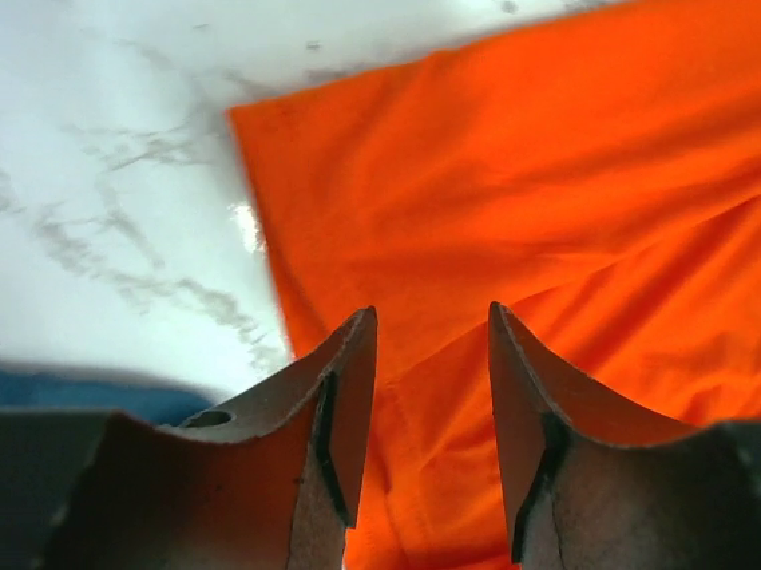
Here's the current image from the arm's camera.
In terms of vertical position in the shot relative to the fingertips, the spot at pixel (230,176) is further up.
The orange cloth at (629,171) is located 134 mm from the end effector's fingertips.
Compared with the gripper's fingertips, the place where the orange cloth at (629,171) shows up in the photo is higher.
